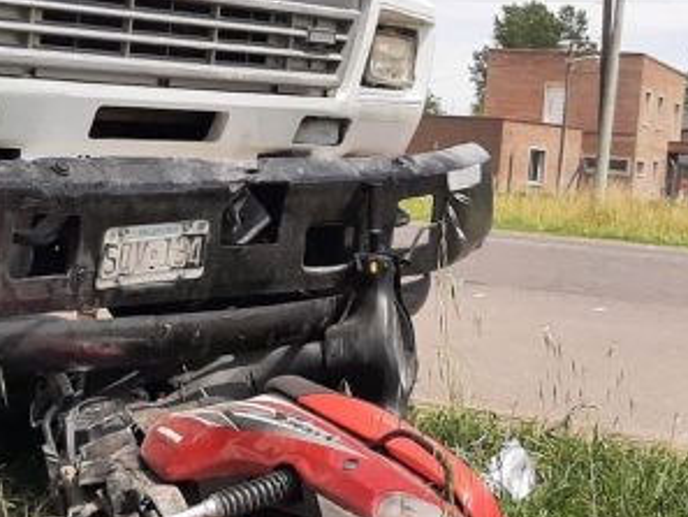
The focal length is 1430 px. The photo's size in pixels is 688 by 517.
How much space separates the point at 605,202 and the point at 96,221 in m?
20.0

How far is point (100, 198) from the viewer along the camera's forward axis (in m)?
3.09

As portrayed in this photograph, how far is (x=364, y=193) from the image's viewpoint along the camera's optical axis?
3.84 meters

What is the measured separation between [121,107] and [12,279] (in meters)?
0.61

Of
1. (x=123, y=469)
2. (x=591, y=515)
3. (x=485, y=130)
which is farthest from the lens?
(x=485, y=130)

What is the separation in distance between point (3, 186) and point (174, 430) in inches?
24.7

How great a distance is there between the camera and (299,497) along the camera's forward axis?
286 cm

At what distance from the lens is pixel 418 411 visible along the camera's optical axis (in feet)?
16.0

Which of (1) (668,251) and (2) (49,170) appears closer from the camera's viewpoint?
(2) (49,170)

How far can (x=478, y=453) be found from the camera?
4348 mm

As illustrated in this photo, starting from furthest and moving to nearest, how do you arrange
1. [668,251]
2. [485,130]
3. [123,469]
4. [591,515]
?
1. [485,130]
2. [668,251]
3. [591,515]
4. [123,469]

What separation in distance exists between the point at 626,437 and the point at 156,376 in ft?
6.35

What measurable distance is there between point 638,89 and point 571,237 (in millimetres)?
49351

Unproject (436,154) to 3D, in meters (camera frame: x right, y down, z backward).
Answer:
(0.28, -0.32, -4.37)

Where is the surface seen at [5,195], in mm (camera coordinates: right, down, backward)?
(-706, -130, -2947)

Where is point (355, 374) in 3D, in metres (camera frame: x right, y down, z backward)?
(0.03, 0.31, -3.90)

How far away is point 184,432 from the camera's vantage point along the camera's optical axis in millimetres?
3002

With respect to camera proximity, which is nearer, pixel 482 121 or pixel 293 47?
pixel 293 47

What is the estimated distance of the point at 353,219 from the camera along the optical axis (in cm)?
385

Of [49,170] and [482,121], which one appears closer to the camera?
[49,170]

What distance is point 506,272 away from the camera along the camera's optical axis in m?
11.2

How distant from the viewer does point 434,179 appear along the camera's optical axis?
4193 millimetres

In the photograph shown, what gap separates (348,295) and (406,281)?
545mm
